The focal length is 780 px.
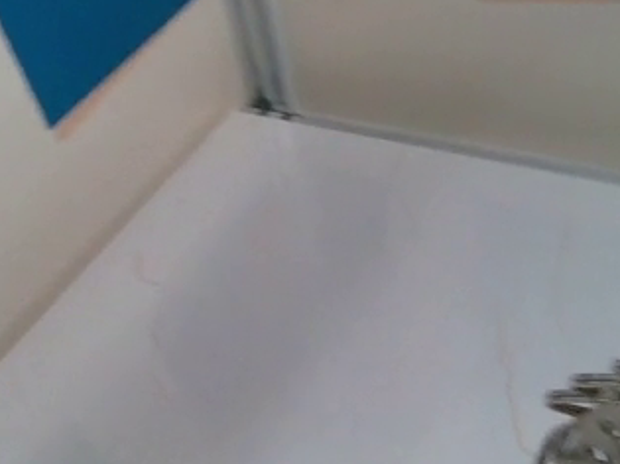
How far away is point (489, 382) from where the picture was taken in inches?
21.46

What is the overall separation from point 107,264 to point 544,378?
0.391 m

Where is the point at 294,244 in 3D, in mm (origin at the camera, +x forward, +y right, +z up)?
(681, -14, -12)

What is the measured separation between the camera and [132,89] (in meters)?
0.723

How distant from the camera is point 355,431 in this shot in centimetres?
53.2

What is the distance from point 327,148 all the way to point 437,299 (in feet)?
0.752

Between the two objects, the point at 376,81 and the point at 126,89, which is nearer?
the point at 126,89

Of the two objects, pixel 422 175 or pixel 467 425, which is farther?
pixel 422 175

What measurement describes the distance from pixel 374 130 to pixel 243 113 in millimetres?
143

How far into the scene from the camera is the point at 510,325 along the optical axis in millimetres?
579

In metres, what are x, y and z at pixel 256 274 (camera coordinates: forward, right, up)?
(0.661, -0.046, -0.037)

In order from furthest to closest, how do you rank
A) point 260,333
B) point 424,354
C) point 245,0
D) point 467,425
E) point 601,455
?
point 245,0, point 260,333, point 424,354, point 467,425, point 601,455

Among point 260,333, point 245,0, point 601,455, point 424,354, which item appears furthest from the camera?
point 245,0

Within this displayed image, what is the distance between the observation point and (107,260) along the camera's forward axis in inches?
27.75

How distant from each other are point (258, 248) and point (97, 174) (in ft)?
0.538

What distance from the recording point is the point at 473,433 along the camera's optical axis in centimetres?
51.6

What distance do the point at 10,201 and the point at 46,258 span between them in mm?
68

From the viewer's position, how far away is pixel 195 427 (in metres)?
0.555

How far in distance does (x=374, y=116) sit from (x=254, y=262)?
263 mm

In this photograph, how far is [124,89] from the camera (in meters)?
0.715

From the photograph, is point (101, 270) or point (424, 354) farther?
point (101, 270)

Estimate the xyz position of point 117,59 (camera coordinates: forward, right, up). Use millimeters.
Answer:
(698, -172, 152)

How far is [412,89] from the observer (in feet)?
2.655
